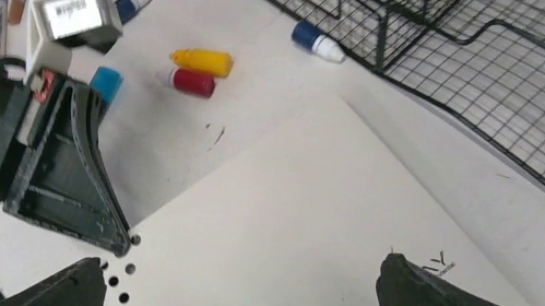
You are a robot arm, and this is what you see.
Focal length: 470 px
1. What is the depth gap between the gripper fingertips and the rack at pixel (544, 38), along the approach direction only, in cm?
Approximately 27.9 cm.
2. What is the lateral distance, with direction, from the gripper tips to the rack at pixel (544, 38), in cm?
Roughly 25.2 cm to the right.
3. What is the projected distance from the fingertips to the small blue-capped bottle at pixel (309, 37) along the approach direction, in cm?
30.6 cm ahead.
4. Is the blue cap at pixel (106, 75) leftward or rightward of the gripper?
The answer is left.
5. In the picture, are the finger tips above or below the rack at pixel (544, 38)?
In the picture, the finger tips are below the rack at pixel (544, 38).
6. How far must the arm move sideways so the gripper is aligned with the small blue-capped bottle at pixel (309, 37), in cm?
Something like 5.9 cm to the right.
